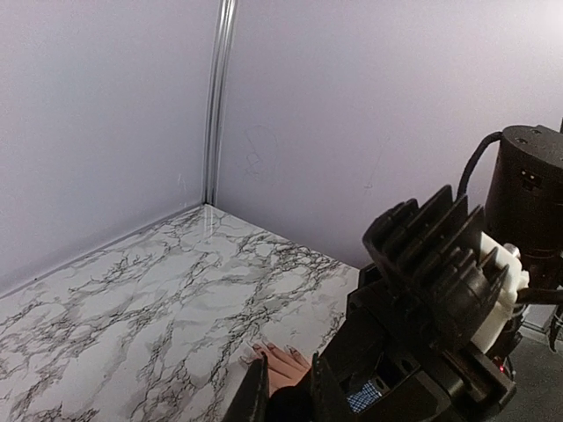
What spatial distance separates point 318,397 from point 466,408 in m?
0.09

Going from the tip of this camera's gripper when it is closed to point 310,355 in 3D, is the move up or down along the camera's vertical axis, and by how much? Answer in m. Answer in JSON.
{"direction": "down", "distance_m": 0.163}

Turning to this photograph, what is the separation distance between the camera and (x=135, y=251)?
1.926 ft

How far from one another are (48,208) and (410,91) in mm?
763

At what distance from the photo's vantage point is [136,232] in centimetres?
65.3

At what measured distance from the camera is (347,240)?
2.330 ft

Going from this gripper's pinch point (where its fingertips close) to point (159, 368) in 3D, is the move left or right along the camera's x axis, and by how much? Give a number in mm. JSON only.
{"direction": "left", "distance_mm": 182}

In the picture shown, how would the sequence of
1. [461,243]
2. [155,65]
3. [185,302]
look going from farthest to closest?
[155,65] → [185,302] → [461,243]

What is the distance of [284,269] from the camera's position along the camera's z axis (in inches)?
24.47

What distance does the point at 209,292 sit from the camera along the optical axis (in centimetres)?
52.2

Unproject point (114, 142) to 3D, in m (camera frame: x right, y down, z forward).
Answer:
(-0.371, -0.160, 0.555)

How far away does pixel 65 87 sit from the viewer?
16.14 inches

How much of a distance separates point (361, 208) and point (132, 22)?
65.7 cm

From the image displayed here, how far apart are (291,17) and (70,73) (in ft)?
1.63

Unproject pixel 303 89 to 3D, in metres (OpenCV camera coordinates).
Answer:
(0.039, -0.295, 0.644)

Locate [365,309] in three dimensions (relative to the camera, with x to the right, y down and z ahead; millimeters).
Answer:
(37, 43, 132)

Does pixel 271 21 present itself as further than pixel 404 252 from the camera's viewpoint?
Yes

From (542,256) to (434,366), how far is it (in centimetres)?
8.1

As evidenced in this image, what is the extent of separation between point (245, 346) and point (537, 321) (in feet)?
2.19

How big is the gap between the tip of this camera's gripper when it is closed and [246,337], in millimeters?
382

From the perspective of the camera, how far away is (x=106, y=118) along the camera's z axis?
1.695 feet

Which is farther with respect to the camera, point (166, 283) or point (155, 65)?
point (155, 65)

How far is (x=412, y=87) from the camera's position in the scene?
20.74 inches

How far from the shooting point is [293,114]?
2.225 feet

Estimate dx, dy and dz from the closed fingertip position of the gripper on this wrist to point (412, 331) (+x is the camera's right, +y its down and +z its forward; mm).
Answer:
(54, -3, 24)

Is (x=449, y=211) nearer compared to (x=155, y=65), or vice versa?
(x=449, y=211)

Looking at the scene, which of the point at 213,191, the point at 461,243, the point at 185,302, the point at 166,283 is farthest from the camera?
the point at 213,191
